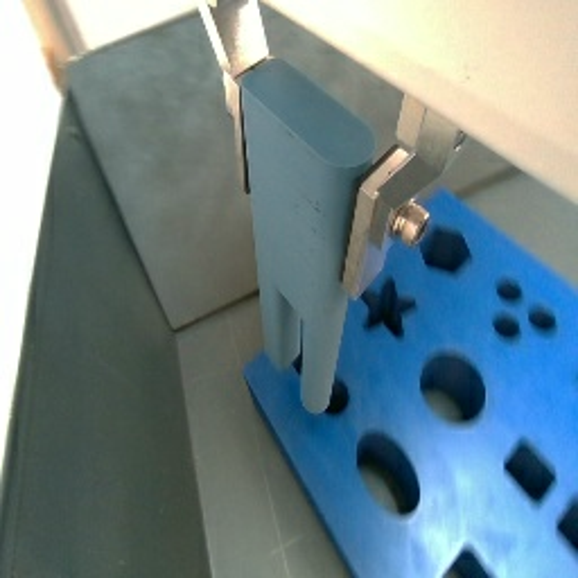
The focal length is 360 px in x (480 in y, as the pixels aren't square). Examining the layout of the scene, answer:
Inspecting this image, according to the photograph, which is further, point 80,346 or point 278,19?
point 278,19

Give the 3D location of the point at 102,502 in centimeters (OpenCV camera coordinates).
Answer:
(-10.1, 8.9, 19.7)

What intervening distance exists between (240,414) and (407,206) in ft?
0.790

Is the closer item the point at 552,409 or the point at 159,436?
the point at 552,409

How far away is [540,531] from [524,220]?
0.837 ft

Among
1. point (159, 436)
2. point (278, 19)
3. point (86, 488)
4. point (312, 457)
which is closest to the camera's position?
point (86, 488)

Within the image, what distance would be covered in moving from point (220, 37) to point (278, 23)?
24.8 centimetres

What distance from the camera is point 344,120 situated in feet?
0.385

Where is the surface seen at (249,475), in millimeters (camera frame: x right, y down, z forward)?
(-26, 111, 284)

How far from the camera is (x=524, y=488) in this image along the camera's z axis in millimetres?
236

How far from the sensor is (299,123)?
119 mm

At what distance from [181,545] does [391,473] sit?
0.155 meters

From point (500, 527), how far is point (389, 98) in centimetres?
30.1

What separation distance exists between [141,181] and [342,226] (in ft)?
0.873

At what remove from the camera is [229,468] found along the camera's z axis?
28.9 cm

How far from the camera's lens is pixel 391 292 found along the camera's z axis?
299 mm

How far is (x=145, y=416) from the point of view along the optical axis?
0.262 m

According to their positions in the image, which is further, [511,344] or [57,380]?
[511,344]

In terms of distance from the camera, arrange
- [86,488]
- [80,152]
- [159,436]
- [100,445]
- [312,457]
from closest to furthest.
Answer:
[86,488], [100,445], [312,457], [159,436], [80,152]

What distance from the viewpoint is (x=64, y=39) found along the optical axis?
0.703 m

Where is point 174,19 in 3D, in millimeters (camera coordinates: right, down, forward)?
(-100, -191, 328)

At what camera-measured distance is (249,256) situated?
360 millimetres

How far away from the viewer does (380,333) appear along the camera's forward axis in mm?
272
